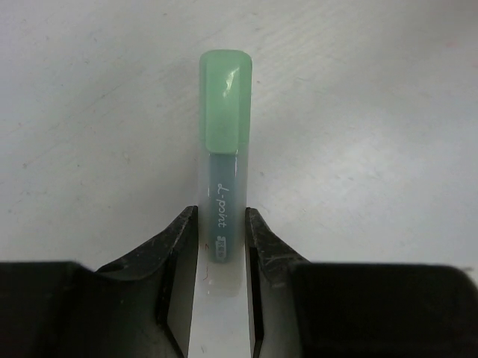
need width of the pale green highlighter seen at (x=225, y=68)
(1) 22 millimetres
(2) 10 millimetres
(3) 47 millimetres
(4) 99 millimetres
1
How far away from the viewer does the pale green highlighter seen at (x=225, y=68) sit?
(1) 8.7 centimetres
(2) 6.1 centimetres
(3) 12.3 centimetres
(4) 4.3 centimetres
3
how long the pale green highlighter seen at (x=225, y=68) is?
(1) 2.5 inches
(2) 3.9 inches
2
